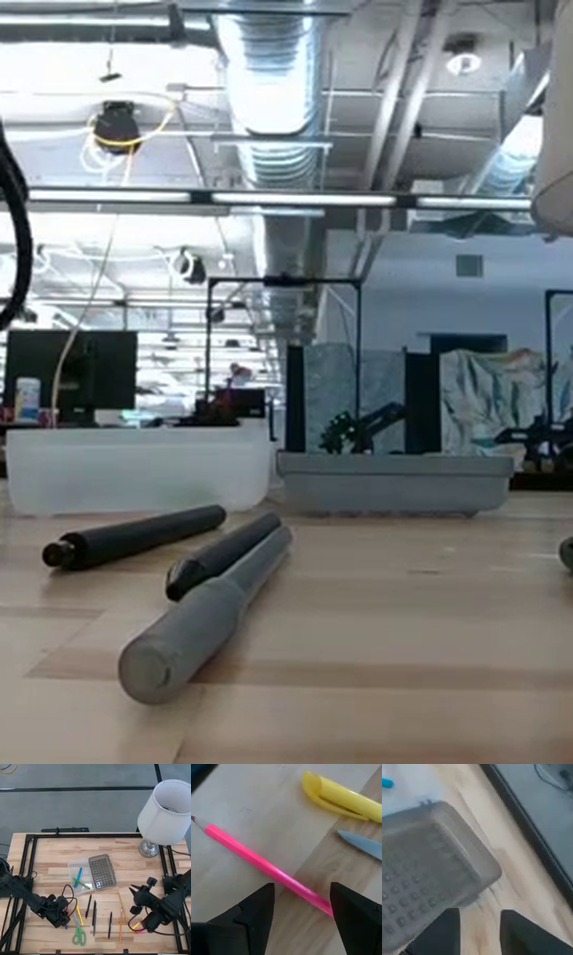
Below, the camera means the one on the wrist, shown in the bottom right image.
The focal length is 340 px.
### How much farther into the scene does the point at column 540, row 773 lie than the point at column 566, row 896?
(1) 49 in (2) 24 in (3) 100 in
3

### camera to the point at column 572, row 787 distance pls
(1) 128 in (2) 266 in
1

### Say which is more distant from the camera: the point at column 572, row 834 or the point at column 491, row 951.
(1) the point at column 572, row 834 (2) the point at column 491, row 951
1

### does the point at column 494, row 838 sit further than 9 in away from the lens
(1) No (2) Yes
2

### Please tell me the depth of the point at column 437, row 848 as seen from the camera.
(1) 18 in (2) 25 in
1

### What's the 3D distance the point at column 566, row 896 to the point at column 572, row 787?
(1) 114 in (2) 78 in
1

